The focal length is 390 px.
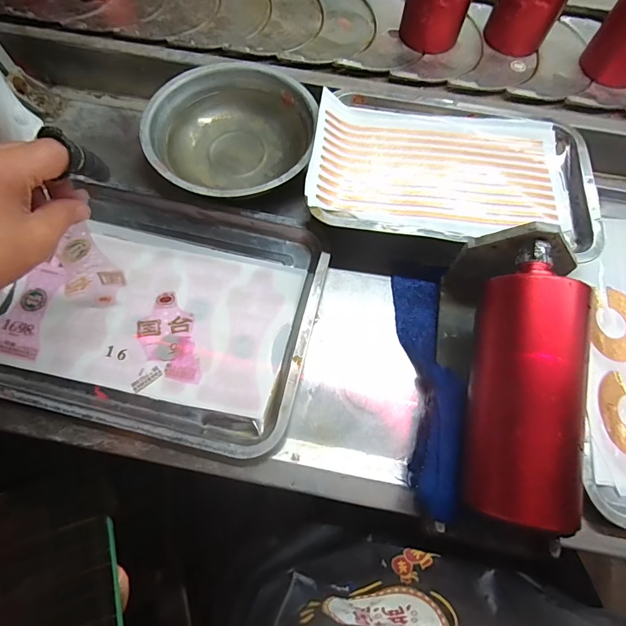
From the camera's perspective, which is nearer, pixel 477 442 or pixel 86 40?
pixel 477 442

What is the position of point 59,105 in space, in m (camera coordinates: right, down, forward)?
(-0.341, -0.279, 0.527)

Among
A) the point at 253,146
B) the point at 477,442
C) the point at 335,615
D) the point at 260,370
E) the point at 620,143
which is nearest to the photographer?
the point at 335,615

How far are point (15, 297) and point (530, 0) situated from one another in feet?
2.28

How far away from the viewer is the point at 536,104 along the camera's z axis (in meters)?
0.51

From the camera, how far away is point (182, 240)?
1.468 ft

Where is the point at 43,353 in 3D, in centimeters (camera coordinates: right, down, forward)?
(-26.9, 4.1, 39.1)

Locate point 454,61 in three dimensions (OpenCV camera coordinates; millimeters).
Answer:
(195, -347, 541)

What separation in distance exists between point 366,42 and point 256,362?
0.47 metres

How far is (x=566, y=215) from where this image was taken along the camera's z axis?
42.4 centimetres

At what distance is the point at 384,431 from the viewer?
37.5 cm

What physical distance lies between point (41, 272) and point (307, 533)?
0.40m

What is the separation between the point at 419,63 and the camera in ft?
1.76

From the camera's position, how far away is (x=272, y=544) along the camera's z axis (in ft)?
1.36

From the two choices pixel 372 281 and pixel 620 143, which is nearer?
pixel 372 281

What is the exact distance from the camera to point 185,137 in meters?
0.49

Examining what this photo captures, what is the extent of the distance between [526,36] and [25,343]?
712mm

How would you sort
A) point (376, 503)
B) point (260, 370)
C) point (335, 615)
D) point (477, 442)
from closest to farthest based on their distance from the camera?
1. point (335, 615)
2. point (477, 442)
3. point (376, 503)
4. point (260, 370)

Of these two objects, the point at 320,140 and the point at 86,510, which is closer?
the point at 320,140

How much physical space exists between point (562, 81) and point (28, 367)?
730mm

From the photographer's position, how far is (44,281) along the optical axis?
0.42 m

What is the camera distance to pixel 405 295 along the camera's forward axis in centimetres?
43.3

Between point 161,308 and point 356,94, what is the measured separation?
1.112ft
